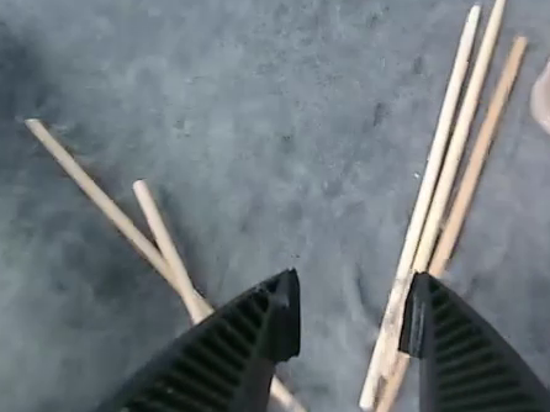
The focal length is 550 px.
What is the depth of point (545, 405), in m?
0.089
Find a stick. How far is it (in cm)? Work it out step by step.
Pixel: (389, 328)
Endpoints: (365, 410), (478, 4)
Span in pixels = √((478 − 365)² + (410 − 4)²) = 421 px
Real span ≈ 20.1 cm
Distance from the camera = focal length × real span / span in pixels = 550 × 20.1 / 421 = 26.3 cm
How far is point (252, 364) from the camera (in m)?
0.100
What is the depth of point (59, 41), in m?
0.302
